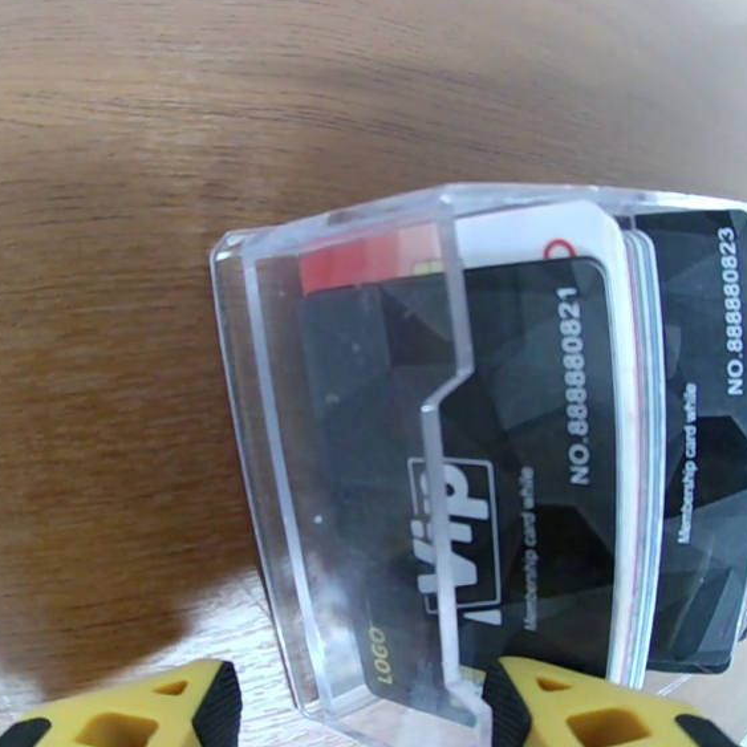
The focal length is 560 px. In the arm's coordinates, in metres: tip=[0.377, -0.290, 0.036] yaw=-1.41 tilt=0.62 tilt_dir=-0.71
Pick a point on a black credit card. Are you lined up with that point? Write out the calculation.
Black credit card: pixel (717, 280)
Going straight down, the gripper lands at: (359, 650)
Offset right in the picture ≈ 0.039 m
Offset up in the picture ≈ 0.069 m
Picture right, in the arm's axes = (cos(yaw), sin(yaw)) = (cos(-1.41), sin(-1.41)) = (0.160, -0.987)
Picture up, in the arm's axes = (-sin(yaw), cos(yaw)) = (0.987, 0.160)
Move = offset right * picture right + offset up * picture up = 0.039 * (0.160, -0.987) + 0.069 * (0.987, 0.160) = (0.074, -0.027) m
New position = tip + move = (0.377, -0.290) + (0.074, -0.027) = (0.451, -0.317) m
Length of the move = sqrt(0.074^2 + (-0.027)^2) = 0.079 m
Lined up (within 0.02 m)? 0.079 >= 0.02, so no
